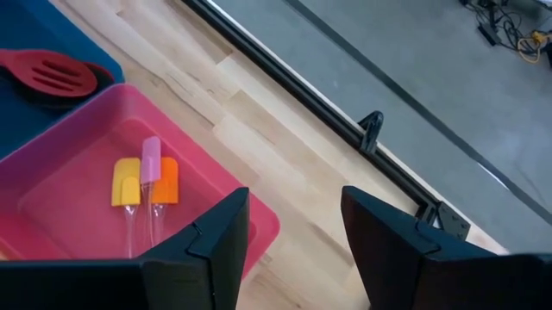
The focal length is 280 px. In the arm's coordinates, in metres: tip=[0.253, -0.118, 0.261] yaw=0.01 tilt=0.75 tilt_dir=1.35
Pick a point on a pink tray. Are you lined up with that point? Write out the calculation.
Pink tray: at (62, 224)
Going straight down, the gripper lands at: (237, 241)
Error right in the picture ~ -0.202 m
Error up in the picture ~ 0.013 m
Picture right, in the arm's axes = (cos(yaw), sin(yaw)) = (cos(0.01), sin(0.01)) = (1.000, 0.010)
Picture up, in the arm's axes = (-sin(yaw), cos(yaw)) = (-0.010, 1.000)
Move = error right * picture right + error up * picture up = -0.202 * (1.000, 0.010) + 0.013 * (-0.010, 1.000) = (-0.202, 0.011) m
Goal = tip + move = (0.253, -0.118) + (-0.202, 0.011) = (0.051, -0.107) m
Distance to move = sqrt((-0.202)**2 + 0.011**2) = 0.202 m
Lined up (within 0.02 m)? 0.202 >= 0.02, so no
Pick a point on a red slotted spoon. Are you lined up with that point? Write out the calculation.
Red slotted spoon: at (47, 70)
Going straight down, the gripper lands at: (237, 241)
Error right in the picture ~ -0.243 m
Error up in the picture ~ 0.187 m
Picture right, in the arm's axes = (cos(yaw), sin(yaw)) = (cos(0.01), sin(0.01)) = (1.000, 0.010)
Picture up, in the arm's axes = (-sin(yaw), cos(yaw)) = (-0.010, 1.000)
Move = error right * picture right + error up * picture up = -0.243 * (1.000, 0.010) + 0.187 * (-0.010, 1.000) = (-0.245, 0.185) m
Goal = tip + move = (0.253, -0.118) + (-0.245, 0.185) = (0.008, 0.067) m
Distance to move = sqrt((-0.245)**2 + 0.185**2) = 0.307 m
Lined up (within 0.02 m)? 0.307 >= 0.02, so no
